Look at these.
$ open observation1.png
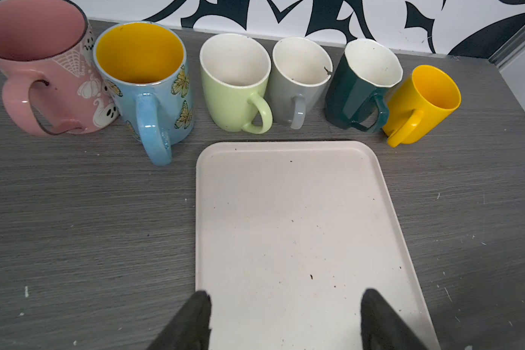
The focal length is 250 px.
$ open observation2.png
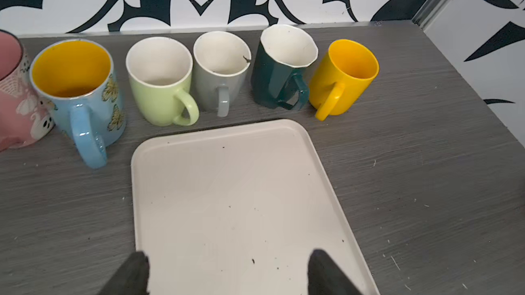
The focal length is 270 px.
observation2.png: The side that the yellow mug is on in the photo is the right.
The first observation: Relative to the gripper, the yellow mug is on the right.
